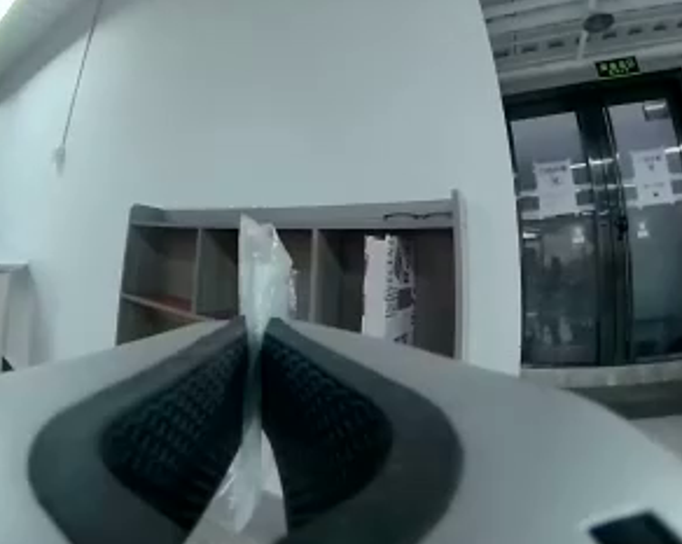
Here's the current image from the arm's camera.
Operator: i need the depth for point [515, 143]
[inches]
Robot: Roughly 127.5 inches
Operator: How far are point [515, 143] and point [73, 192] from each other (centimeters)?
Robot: Roughly 365.1 centimeters
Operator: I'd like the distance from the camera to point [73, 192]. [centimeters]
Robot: Roughly 135.2 centimeters
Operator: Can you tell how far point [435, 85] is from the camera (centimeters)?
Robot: Roughly 71.3 centimeters
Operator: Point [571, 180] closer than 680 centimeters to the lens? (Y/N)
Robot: Y
